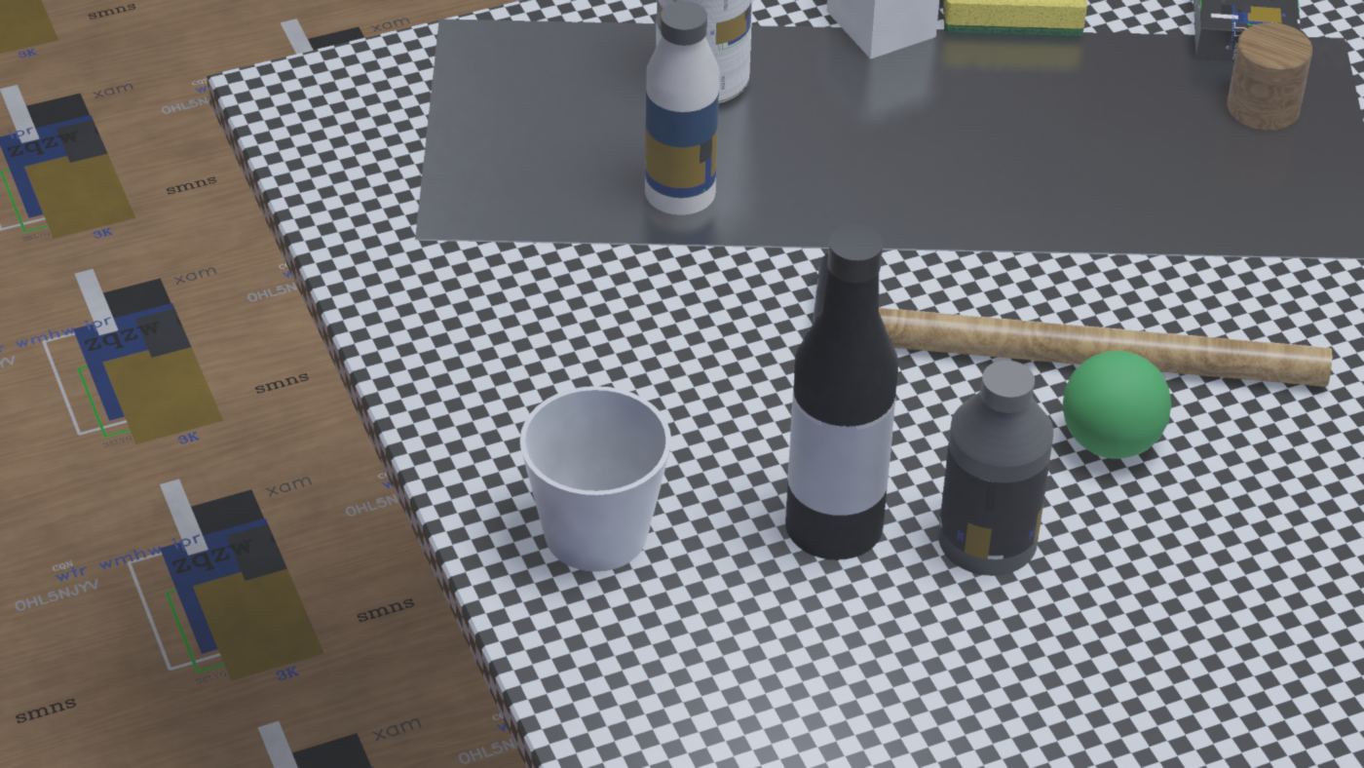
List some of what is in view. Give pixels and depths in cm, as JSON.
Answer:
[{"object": "hammer", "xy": [1097, 342], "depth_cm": 194.8}, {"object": "bottle", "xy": [843, 408], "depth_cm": 175.3}]

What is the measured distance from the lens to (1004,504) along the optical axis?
5.881 feet

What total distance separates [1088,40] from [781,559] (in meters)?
0.554

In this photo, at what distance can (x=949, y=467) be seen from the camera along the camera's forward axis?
5.916ft

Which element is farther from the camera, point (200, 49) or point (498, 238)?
point (200, 49)

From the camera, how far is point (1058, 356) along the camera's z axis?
195.2cm

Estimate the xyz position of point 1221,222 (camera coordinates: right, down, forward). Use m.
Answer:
(0.364, -0.109, 2.065)

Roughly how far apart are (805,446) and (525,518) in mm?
189

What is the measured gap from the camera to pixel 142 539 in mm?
2761

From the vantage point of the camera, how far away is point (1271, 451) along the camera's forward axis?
1915mm

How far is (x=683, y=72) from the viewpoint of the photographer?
1981 mm

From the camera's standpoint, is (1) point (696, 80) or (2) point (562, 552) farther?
(1) point (696, 80)

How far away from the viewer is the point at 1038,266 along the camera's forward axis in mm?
2032

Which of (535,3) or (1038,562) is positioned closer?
(1038,562)

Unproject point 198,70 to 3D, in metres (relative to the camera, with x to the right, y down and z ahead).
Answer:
(-0.511, -0.331, 3.234)

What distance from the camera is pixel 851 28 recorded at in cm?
219.5

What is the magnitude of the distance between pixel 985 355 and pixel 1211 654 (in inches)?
10.59

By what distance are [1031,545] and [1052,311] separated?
0.734 ft
